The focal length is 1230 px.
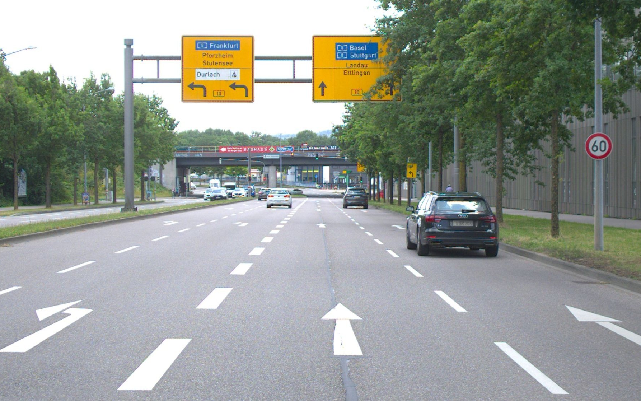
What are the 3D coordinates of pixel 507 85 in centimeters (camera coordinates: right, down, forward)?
(519, -318, 3413)

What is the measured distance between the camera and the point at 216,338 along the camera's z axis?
12001 millimetres

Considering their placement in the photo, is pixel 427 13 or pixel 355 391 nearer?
pixel 355 391

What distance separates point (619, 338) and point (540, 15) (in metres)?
20.5

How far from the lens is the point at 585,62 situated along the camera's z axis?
3023cm

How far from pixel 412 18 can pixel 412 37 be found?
2.78 m

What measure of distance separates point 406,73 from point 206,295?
128 ft

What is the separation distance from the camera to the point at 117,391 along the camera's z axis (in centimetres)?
884

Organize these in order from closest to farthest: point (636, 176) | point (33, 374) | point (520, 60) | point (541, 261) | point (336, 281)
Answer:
1. point (33, 374)
2. point (336, 281)
3. point (541, 261)
4. point (520, 60)
5. point (636, 176)

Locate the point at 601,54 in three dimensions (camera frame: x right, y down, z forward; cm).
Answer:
(717, -369, 3133)

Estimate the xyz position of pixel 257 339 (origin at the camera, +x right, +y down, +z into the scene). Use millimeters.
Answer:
(-608, 1331, 11872)

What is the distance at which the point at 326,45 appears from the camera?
54622 mm

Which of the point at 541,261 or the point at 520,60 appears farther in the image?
the point at 520,60

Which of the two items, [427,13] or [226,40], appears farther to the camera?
[226,40]

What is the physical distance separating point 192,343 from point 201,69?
4379cm

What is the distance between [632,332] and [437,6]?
128ft

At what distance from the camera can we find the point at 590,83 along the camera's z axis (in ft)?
105

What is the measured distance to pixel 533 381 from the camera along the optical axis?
31.6 ft

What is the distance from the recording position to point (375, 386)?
9.20m

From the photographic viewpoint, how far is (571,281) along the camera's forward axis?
2039 cm

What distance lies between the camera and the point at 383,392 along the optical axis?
898 centimetres

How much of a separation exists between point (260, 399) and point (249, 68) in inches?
1838

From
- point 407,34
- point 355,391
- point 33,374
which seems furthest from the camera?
point 407,34
